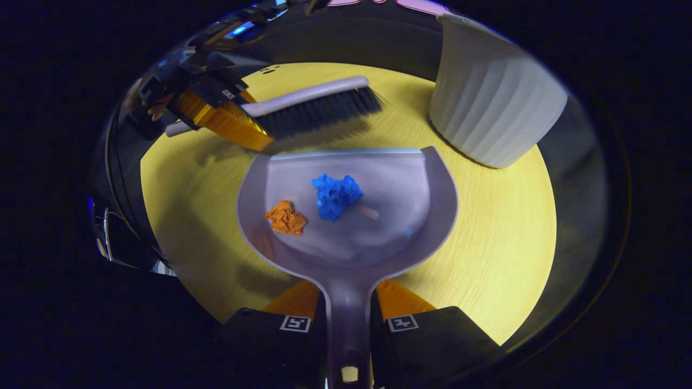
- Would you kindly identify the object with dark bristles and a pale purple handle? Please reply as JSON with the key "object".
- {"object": "hand brush"}
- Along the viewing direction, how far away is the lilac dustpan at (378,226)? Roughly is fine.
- 15cm.
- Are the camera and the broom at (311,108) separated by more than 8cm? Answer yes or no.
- Yes.
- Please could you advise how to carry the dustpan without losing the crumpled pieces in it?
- Please grip it firmly by the handle and keep it level, or tilted slightly back, so the pieces don't slide out of the open front edge.
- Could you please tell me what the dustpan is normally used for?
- A dustpan is normally used for collecting dirt and debris so it can be thrown away.
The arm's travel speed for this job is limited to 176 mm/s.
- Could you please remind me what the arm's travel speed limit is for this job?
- The arm's travel speed limit for this job is 176 mm/s.
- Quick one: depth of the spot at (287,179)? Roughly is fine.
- 18cm.
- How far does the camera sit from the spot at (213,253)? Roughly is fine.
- 15cm.
